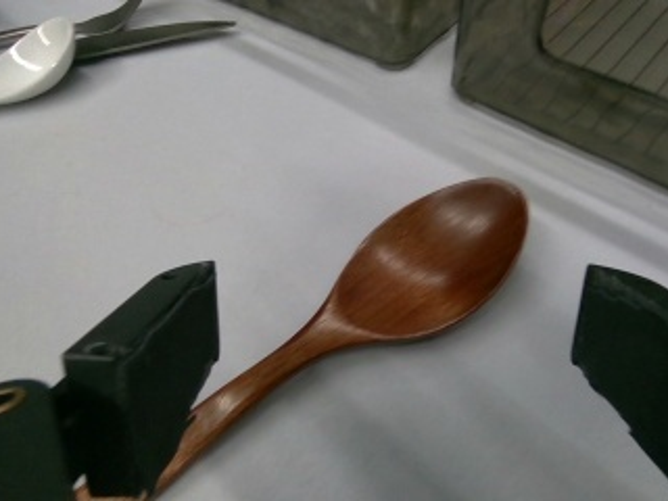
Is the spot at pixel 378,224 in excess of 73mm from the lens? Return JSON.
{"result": true}
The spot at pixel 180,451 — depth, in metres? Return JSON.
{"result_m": 0.120}
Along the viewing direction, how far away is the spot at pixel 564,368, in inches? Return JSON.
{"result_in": 4.8}
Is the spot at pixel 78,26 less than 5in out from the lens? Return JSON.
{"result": false}
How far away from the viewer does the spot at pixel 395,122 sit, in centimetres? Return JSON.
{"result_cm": 18.8}
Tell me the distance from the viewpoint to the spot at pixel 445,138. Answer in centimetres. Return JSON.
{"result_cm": 17.9}
